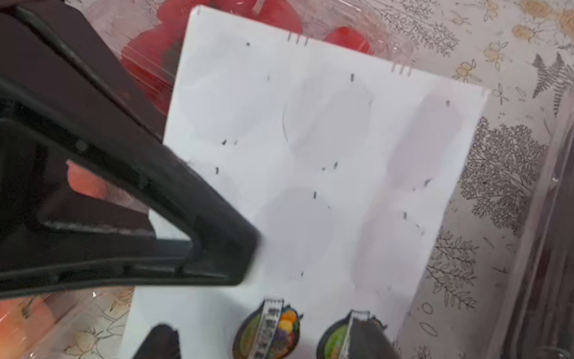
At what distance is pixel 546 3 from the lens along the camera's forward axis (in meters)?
0.43

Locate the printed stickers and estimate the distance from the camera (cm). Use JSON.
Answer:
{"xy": [267, 337], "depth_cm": 12.5}

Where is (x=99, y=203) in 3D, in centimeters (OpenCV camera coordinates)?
(-5.5, 0.6, 12.7)

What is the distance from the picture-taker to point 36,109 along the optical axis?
0.09 metres

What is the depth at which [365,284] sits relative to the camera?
12.1cm

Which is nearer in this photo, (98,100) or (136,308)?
(98,100)

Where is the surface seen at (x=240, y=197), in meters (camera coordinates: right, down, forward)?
(-0.012, 0.003, 0.109)

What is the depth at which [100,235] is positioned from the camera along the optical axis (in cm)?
11.6

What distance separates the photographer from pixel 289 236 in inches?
4.49

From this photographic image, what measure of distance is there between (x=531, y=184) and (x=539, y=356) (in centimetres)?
16.1

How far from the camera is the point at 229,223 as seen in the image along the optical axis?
0.11 metres

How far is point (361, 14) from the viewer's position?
40.8 centimetres

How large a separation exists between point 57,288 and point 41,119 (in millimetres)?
42

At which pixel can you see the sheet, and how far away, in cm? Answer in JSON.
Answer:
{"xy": [325, 153], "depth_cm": 10.7}

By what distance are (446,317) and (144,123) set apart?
255mm

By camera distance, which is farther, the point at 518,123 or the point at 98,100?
the point at 518,123

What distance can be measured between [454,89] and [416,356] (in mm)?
222

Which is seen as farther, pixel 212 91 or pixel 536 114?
pixel 536 114

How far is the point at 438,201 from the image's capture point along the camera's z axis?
11.5cm
